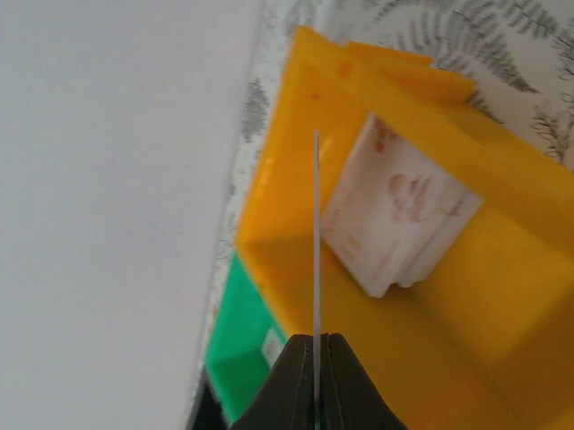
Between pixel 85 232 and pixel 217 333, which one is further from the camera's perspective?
pixel 85 232

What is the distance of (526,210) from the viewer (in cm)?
8.7

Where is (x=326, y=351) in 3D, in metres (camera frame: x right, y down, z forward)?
(0.009, 0.029, 0.082)

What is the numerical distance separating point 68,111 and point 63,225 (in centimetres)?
10.3

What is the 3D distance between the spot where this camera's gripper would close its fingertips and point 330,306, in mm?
91

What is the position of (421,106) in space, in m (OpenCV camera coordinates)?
(0.039, -0.032, 0.109)

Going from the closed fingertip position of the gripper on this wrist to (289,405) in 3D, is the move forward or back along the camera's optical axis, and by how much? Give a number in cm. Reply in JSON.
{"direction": "back", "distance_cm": 3.5}

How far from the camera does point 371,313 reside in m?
0.188

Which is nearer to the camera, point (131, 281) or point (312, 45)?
point (312, 45)

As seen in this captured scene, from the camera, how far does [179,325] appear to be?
0.501 m

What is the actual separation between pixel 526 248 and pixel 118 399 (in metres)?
0.550

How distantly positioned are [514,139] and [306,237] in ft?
0.374

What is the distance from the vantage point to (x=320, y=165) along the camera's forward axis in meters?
0.190

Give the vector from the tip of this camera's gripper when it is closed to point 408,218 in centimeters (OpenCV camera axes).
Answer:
(4.5, -3.3, 7.2)

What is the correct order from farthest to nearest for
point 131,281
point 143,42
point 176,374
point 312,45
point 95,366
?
point 176,374, point 95,366, point 131,281, point 143,42, point 312,45

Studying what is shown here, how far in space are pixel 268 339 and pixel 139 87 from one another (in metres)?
0.211

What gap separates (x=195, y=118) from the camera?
0.339m

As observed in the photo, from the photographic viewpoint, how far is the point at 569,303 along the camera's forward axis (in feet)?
0.468

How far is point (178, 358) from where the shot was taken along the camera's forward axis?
54.4 cm

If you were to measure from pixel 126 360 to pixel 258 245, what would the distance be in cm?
37.4

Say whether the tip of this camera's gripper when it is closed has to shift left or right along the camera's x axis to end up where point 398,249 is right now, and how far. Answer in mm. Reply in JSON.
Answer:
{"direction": "right", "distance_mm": 42}

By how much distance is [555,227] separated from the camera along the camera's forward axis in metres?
0.083

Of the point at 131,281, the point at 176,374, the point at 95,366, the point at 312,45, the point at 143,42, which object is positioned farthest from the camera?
the point at 176,374

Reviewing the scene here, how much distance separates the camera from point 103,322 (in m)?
0.428

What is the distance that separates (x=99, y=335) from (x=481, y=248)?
16.28 inches

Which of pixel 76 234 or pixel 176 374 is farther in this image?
pixel 176 374

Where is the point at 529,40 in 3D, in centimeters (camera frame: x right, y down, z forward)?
(9.8, -7.0, 14.8)
